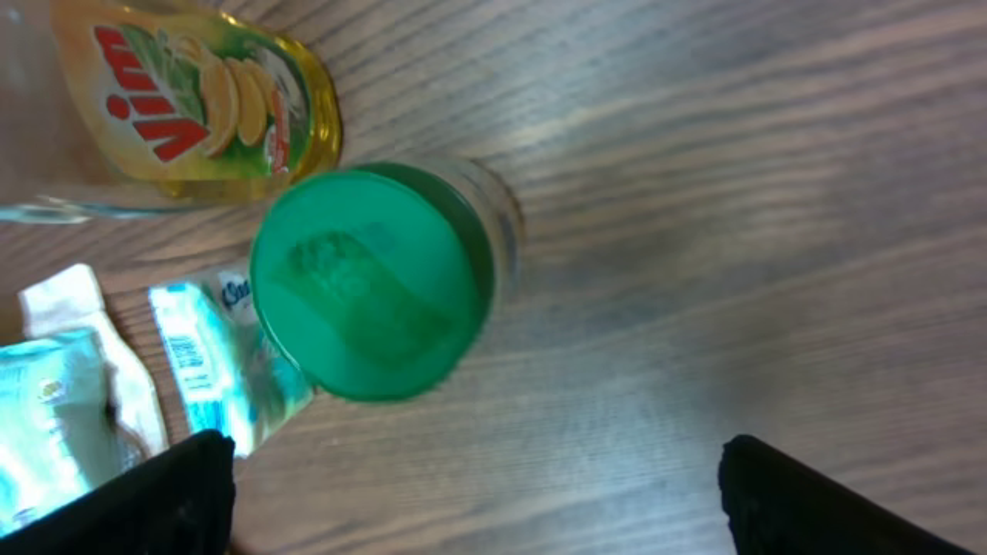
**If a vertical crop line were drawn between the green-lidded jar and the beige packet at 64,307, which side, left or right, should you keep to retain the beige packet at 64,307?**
left

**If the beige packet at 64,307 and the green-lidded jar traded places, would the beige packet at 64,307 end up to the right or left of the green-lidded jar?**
right

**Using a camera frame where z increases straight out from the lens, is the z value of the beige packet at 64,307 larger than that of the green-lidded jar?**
yes

